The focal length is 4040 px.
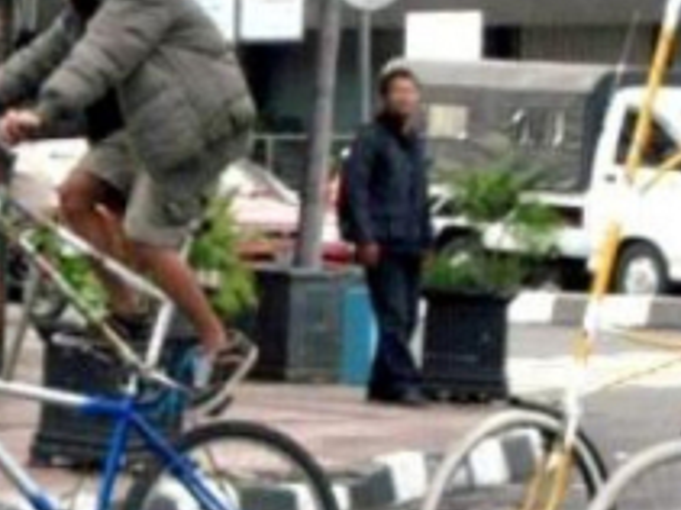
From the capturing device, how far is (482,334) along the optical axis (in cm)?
1995

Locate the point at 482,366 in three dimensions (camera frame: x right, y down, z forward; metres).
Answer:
(0.70, 0.55, 20.02)

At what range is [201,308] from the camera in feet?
36.7

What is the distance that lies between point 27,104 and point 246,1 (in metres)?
27.1

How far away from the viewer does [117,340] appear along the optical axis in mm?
10525

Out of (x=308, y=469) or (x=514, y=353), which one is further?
(x=514, y=353)

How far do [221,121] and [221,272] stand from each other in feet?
25.1

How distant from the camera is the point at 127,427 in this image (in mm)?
10368

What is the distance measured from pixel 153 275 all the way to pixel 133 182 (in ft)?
1.28

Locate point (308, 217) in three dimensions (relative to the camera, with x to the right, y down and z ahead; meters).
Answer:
(-0.19, -0.21, 23.19)

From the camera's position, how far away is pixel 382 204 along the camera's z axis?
20369 mm

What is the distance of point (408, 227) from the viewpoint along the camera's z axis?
20.4 metres

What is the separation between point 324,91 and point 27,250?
12.9m

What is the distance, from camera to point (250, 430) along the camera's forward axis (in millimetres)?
10654

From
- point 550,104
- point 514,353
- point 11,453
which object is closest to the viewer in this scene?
point 11,453

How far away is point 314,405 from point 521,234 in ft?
4.30

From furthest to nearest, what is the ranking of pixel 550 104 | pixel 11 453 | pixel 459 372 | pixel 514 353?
pixel 550 104
pixel 514 353
pixel 459 372
pixel 11 453

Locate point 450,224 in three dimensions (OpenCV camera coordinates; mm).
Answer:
(542, -152, 20025)

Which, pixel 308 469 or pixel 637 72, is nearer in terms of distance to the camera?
pixel 308 469

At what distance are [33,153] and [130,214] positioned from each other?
21987mm

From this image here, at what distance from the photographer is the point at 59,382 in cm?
1143

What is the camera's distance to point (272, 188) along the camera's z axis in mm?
34970

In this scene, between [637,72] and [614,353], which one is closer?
[614,353]
